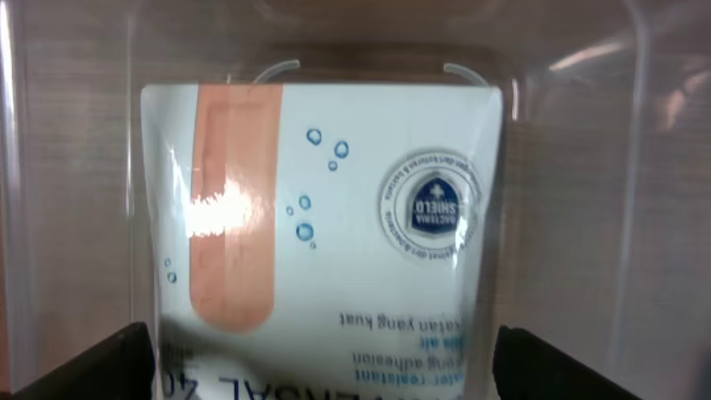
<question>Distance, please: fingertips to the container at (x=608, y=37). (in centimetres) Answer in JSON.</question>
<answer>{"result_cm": 15.6}</answer>
